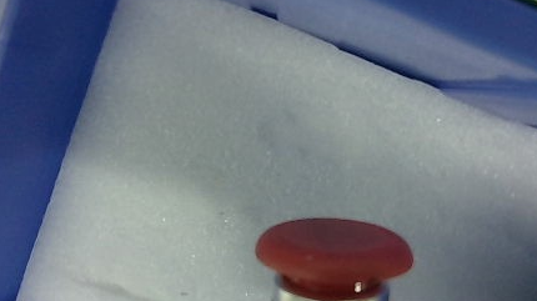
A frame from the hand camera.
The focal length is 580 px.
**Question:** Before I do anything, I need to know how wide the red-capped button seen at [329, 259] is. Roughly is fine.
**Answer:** 42 millimetres

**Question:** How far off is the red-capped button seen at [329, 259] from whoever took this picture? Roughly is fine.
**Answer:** 150 millimetres

